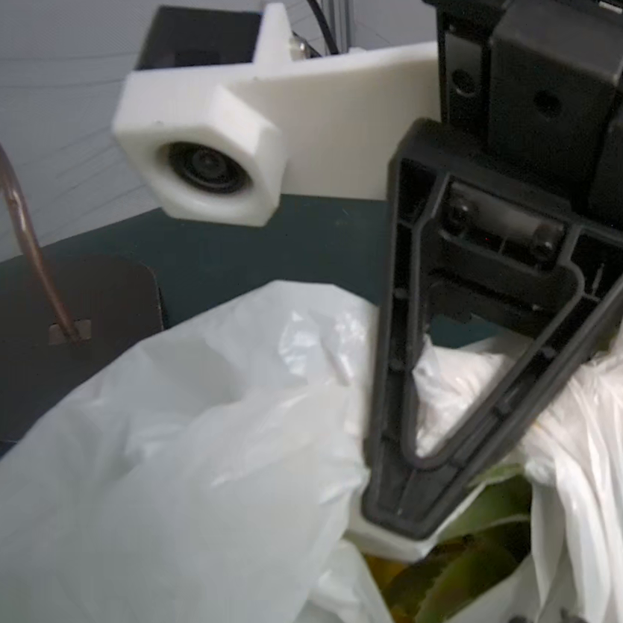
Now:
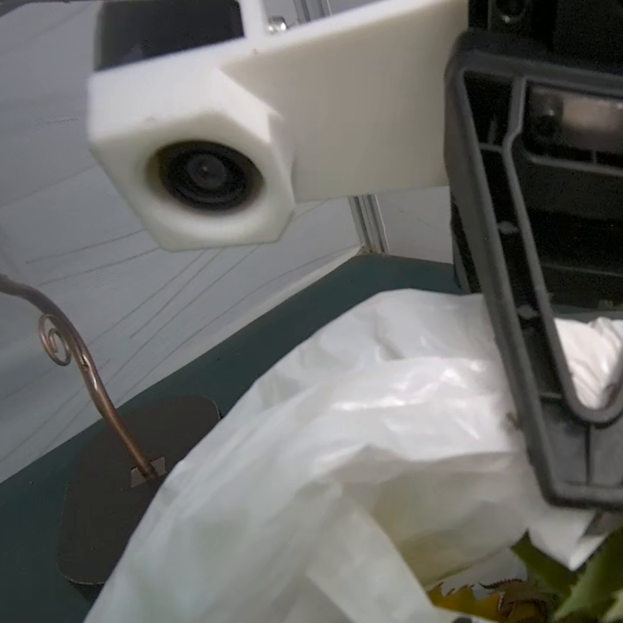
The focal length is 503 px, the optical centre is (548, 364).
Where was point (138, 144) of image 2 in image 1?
moved
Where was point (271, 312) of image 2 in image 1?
hidden
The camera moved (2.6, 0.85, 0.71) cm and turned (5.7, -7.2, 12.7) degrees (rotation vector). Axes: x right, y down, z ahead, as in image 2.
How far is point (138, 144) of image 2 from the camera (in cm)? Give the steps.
Match in image 1: it moved, so can't triangulate
Estimated depth ~ 9.8 cm
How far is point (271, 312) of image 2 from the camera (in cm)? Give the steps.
Match in image 1: hidden, so can't triangulate
Estimated depth ~ 67.5 cm
